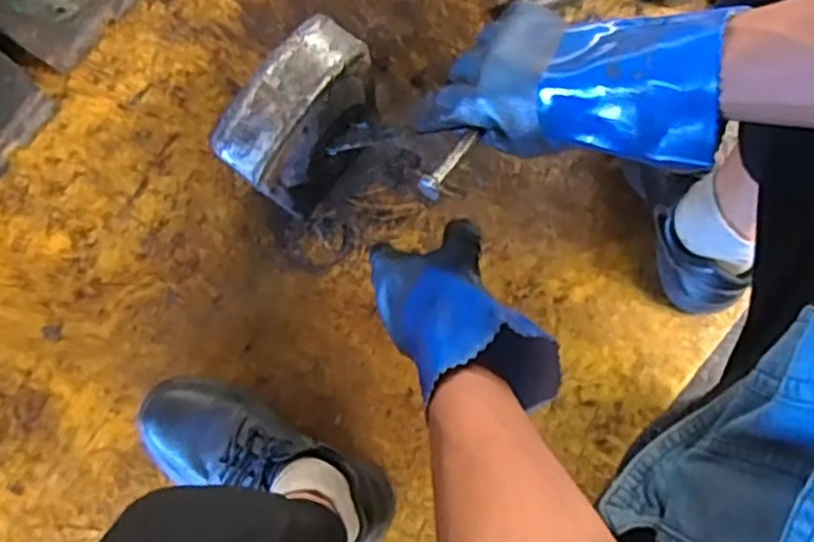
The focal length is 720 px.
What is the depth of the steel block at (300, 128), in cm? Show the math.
Edge pixels: (363, 41), (250, 186)
Real size ≈ 18.7 cm
Size in pixels = √((363 - 250)² + (186 - 41)²) = 184 px
Depth = focal length · real size / size in pixels = 720 · 18.7 / 184 = 73.2 cm
